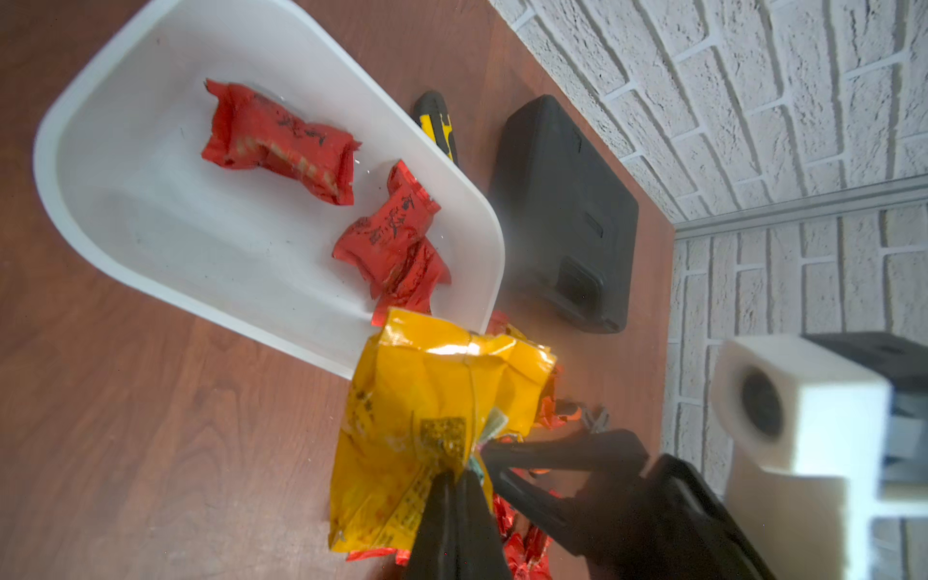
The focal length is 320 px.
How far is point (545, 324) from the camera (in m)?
0.42
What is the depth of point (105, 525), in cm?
17.9
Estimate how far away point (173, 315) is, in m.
0.20
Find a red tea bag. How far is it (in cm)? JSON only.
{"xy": [259, 136], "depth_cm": 19.1}
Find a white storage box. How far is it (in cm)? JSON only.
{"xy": [220, 240], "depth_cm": 21.2}
